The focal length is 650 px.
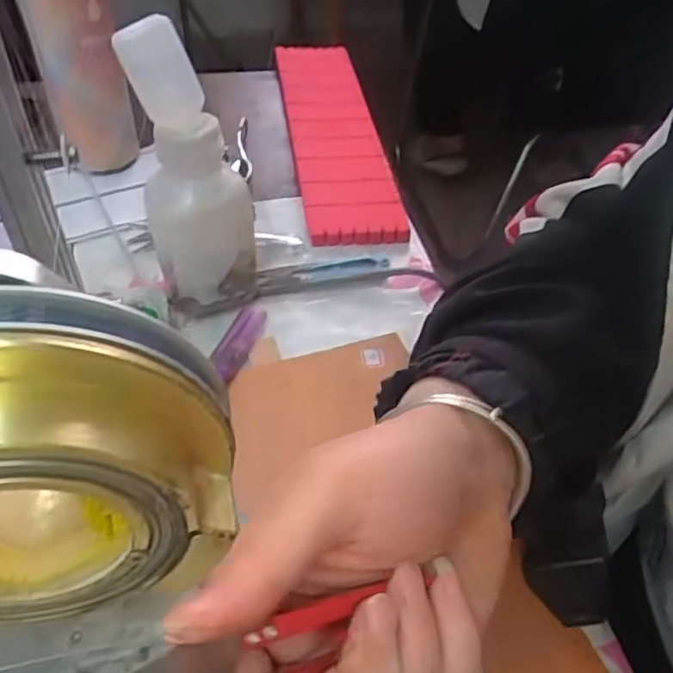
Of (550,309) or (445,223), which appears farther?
(445,223)

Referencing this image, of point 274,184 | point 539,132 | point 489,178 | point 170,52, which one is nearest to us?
point 170,52

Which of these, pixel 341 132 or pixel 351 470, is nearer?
pixel 351 470

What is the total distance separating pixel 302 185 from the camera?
1.813ft

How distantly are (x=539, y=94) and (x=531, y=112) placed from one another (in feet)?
0.152

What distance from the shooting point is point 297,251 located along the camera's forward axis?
51.1 cm

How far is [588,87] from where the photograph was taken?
132.2 centimetres

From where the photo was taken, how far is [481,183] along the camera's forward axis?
1.657 metres

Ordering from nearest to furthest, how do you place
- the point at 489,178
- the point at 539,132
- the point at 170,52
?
the point at 170,52 → the point at 539,132 → the point at 489,178

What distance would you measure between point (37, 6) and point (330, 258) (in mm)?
262

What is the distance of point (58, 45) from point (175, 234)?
188 millimetres

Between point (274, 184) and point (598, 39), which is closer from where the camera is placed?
point (274, 184)

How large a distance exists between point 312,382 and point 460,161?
1.390m

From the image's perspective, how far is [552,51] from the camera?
4.055ft

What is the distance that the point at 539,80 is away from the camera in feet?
4.220

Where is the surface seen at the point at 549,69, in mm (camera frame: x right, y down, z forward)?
(414, -519, 1262)

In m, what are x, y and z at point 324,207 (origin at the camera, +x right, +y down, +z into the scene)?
(-0.009, -0.104, 0.527)

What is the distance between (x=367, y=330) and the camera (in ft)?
1.483

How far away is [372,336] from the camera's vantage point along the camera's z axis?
44.9cm

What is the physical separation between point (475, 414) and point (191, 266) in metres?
0.242

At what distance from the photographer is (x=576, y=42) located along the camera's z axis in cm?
122.7

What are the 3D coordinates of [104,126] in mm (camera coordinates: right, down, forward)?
(-190, -172, 534)

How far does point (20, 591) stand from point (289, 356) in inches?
9.80
